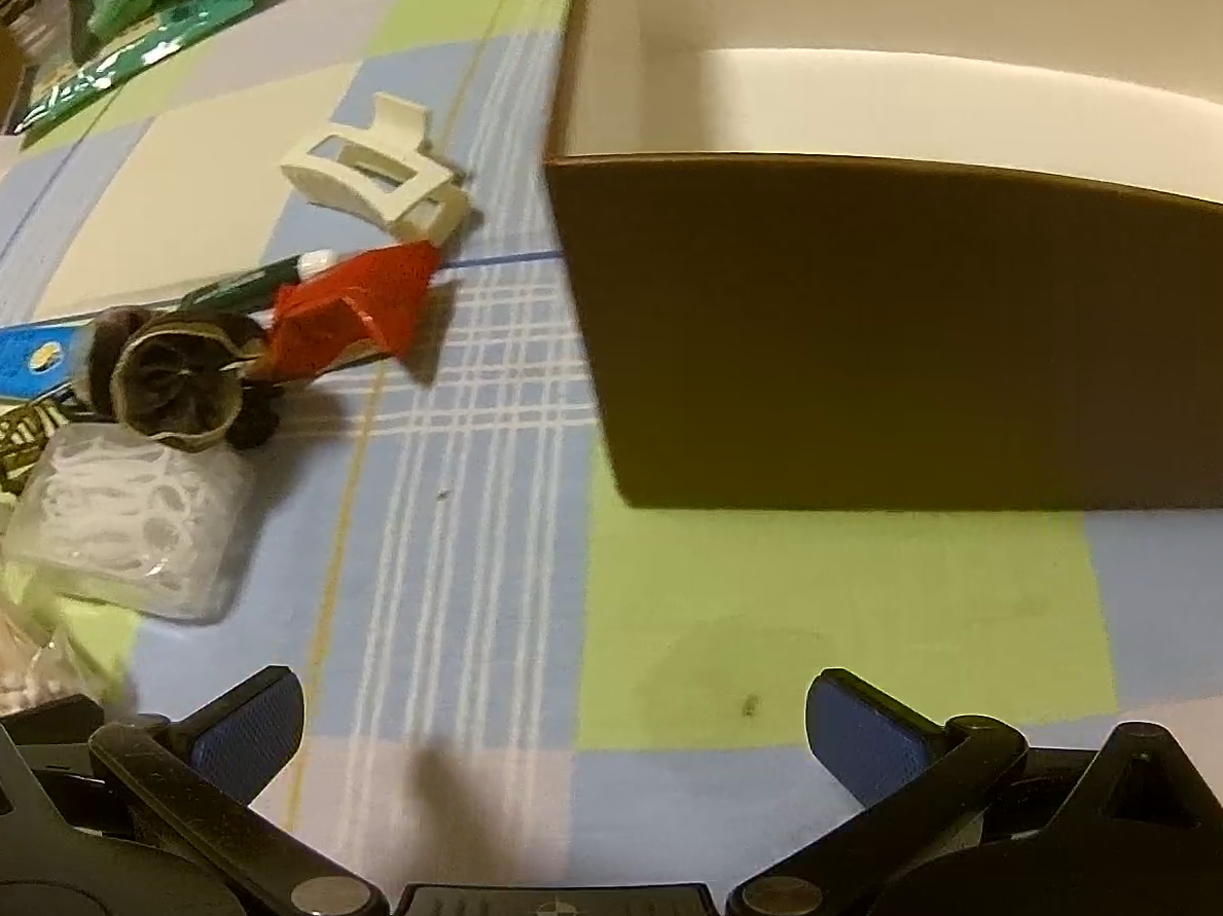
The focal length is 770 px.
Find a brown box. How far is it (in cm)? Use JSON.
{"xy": [969, 345], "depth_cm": 13.5}
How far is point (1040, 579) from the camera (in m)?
0.18
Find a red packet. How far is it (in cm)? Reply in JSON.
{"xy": [351, 303], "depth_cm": 23.8}
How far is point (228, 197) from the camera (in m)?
0.33
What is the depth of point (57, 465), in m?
0.23
